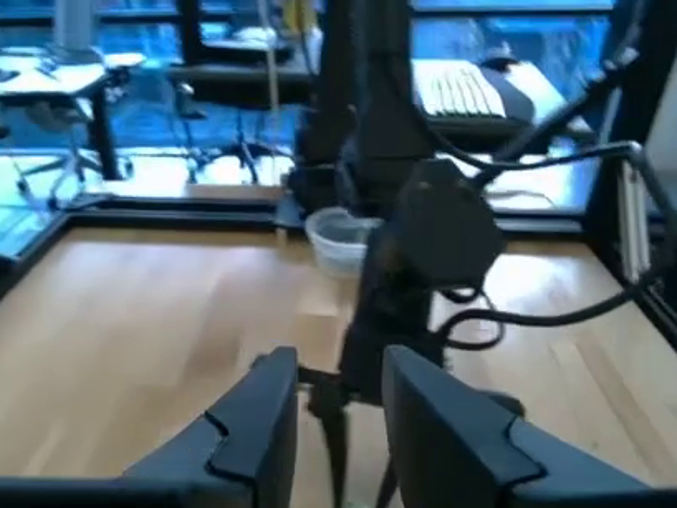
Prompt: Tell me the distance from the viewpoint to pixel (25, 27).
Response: 2557 mm

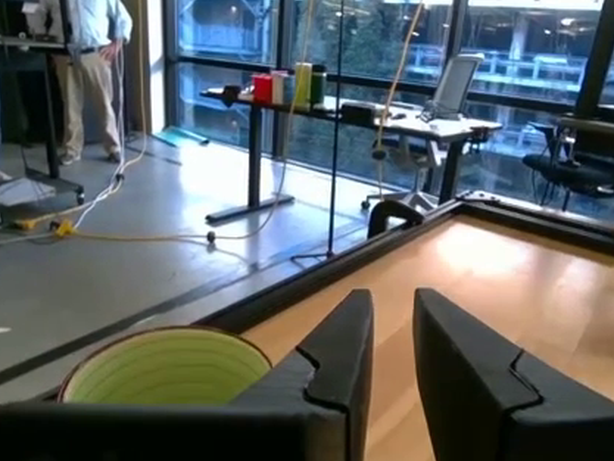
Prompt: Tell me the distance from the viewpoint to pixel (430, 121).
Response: 2045 mm

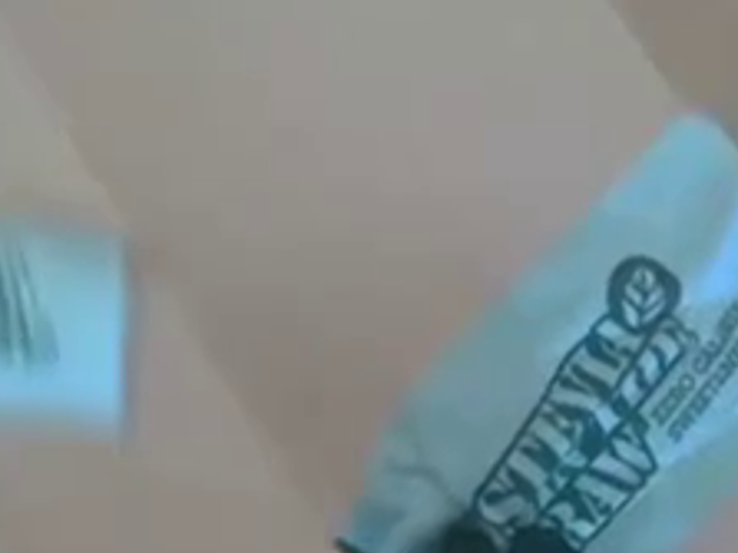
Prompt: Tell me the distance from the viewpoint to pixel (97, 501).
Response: 194 mm

